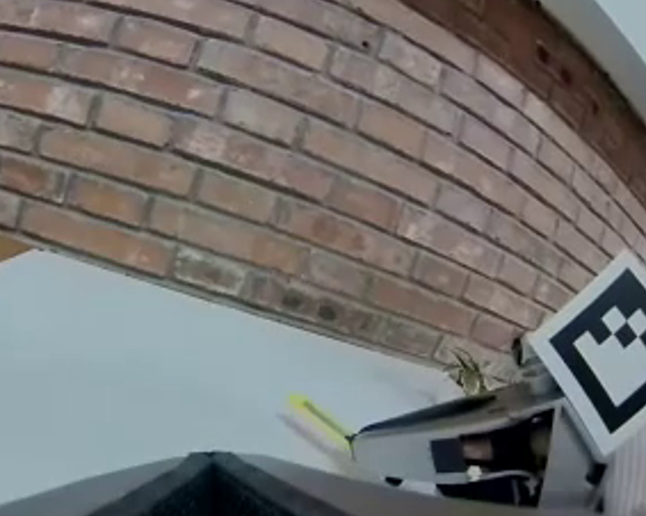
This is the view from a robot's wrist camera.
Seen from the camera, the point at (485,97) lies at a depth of 0.575 metres.
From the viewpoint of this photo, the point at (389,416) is 0.377 metres away.
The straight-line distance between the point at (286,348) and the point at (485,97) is 0.522 metres.
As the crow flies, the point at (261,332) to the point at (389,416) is 0.194 metres.
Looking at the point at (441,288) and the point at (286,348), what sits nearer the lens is the point at (286,348).
